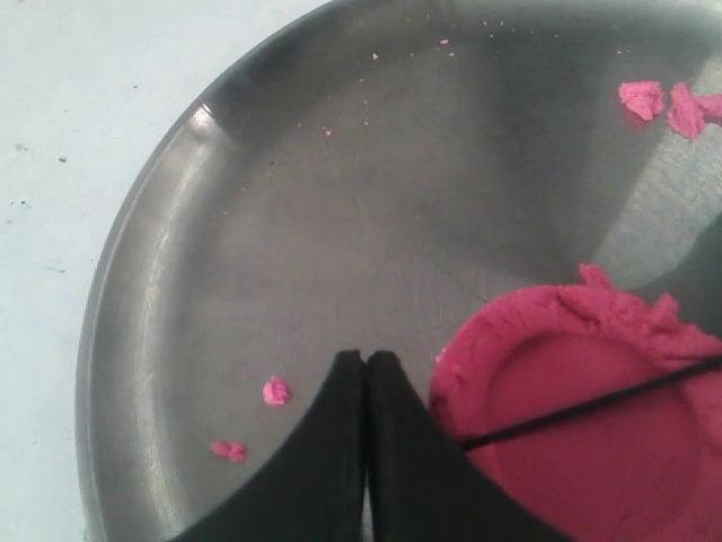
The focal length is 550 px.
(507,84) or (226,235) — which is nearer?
(226,235)

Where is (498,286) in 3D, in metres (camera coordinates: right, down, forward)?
(0.039, 0.011, 0.157)

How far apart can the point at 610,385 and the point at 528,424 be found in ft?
0.06

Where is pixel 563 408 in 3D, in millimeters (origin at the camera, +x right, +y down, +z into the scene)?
(41, 32, 112)

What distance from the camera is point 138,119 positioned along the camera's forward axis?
0.21 meters

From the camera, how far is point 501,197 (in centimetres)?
17.2

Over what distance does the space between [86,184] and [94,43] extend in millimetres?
73

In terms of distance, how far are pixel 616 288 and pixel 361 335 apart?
71 millimetres

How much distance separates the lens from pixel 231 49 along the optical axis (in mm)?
221

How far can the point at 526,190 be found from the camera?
0.17 m

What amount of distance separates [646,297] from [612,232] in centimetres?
2.2

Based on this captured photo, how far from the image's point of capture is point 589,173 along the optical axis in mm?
173

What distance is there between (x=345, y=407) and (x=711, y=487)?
0.226 ft

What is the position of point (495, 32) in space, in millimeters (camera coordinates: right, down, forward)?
(51, -79, 208)

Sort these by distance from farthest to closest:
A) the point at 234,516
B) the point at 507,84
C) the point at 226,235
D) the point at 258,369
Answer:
the point at 507,84, the point at 226,235, the point at 258,369, the point at 234,516

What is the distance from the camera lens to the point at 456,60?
20.4 centimetres

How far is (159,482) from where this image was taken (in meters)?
0.14

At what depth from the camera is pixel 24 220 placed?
0.612 feet

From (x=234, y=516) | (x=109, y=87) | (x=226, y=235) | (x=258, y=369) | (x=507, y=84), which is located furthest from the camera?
(x=109, y=87)

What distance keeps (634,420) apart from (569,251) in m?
0.06

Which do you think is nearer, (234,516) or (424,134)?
(234,516)

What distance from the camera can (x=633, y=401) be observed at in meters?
0.11

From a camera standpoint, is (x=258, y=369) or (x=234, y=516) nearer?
(x=234, y=516)
